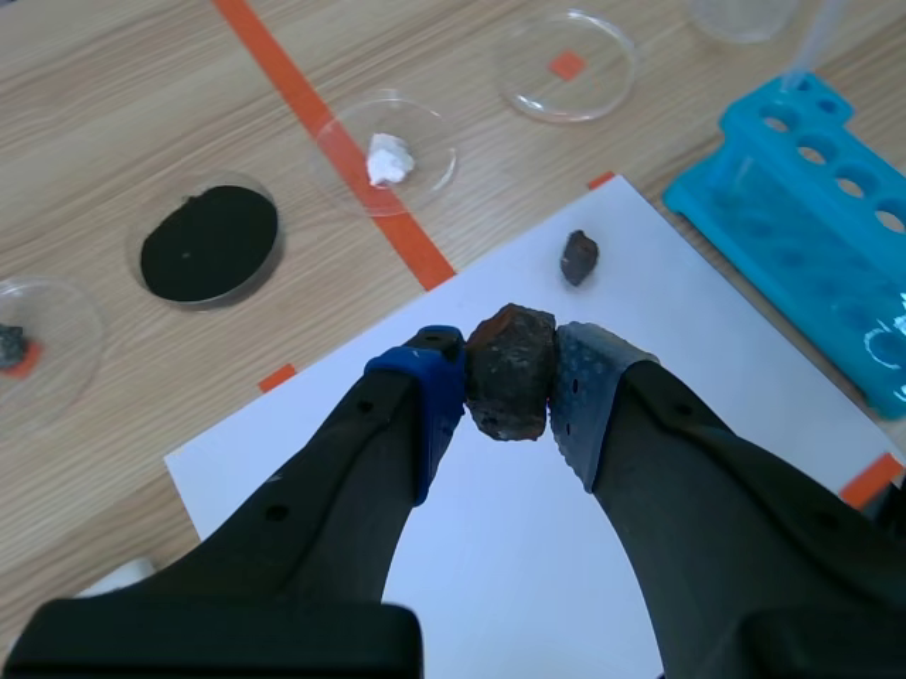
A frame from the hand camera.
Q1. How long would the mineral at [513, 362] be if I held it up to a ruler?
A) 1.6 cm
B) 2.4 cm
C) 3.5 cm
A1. C

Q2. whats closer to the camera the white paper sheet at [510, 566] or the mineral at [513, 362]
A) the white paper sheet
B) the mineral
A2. B

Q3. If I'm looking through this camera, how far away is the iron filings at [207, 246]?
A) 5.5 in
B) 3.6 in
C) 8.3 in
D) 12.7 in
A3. D

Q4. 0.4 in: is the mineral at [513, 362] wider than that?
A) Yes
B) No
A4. A

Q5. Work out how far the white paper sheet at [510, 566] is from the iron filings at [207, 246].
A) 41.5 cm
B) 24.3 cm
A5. B

